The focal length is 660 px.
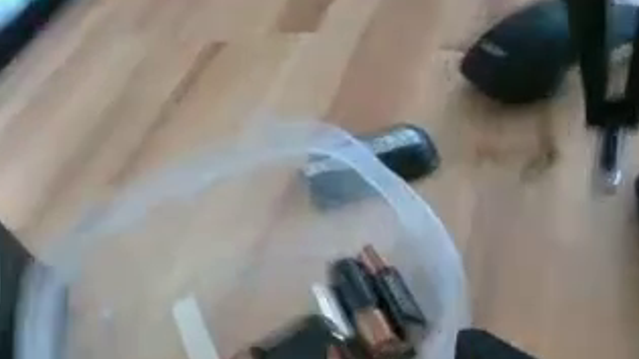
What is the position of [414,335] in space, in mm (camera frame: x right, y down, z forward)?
(36, 59, 245)

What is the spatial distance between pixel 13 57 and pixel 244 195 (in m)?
0.323

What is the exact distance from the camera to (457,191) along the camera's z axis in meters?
0.329

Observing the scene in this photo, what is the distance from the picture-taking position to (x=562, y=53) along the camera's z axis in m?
0.352

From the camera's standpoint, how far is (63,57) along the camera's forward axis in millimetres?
545

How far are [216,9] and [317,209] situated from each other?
0.262 metres

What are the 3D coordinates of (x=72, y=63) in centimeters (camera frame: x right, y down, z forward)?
(-19.8, -9.2, 53.5)

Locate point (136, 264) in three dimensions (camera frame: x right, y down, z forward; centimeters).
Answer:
(-9.6, 4.5, 34.3)

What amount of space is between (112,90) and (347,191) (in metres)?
0.233

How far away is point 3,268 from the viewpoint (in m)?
0.321

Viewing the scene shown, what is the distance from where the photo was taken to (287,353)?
93 millimetres

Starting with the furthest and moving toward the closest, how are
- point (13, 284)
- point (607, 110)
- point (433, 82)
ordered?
point (433, 82), point (13, 284), point (607, 110)

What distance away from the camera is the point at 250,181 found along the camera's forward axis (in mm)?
370

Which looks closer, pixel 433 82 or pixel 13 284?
pixel 13 284

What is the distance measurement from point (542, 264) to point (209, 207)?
0.582 ft

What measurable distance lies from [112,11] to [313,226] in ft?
1.153

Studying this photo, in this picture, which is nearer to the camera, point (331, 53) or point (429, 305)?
point (429, 305)

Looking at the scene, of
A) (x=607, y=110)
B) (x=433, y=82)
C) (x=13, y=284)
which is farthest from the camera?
(x=433, y=82)

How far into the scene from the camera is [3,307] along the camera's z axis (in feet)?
0.980

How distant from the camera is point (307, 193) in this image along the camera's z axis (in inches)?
13.80

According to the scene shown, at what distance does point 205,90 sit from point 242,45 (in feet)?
0.172

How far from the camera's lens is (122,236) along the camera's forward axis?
361 mm
